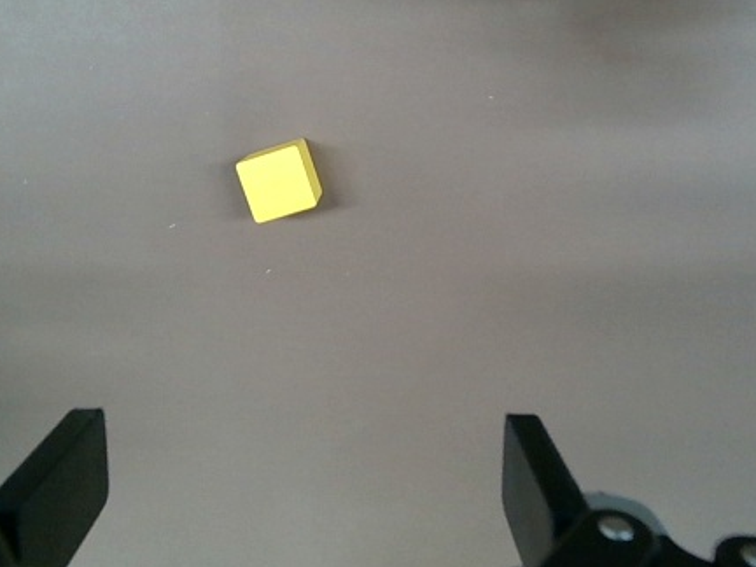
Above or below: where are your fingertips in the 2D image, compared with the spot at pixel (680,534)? above
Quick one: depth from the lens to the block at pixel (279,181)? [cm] roughly 51.2cm
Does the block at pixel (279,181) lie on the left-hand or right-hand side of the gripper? left
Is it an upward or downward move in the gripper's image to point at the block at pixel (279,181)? up
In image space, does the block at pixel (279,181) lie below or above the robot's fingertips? above
